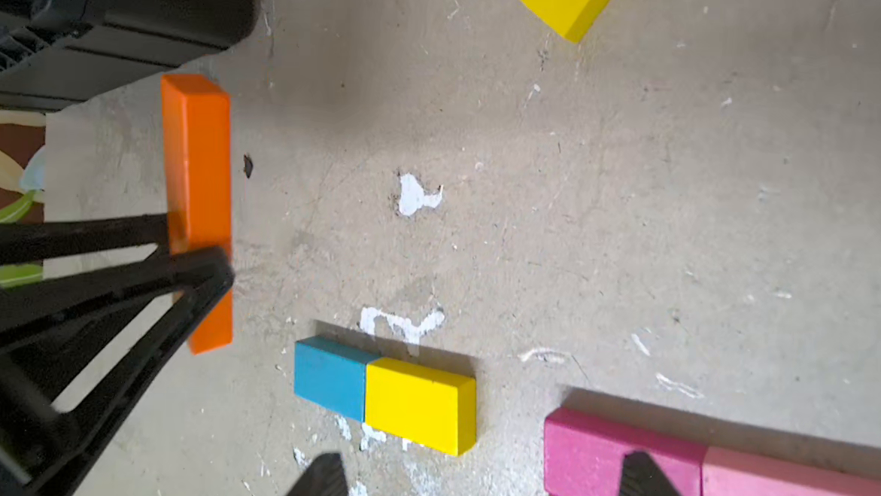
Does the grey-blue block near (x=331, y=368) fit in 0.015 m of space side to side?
No

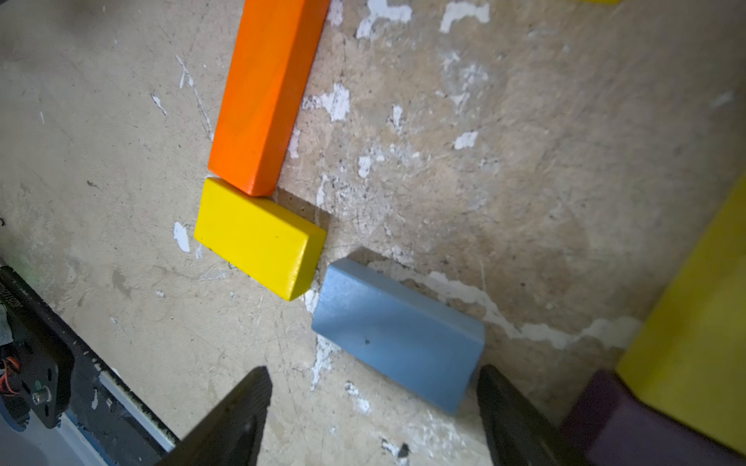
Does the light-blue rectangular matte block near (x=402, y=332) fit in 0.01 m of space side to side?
No

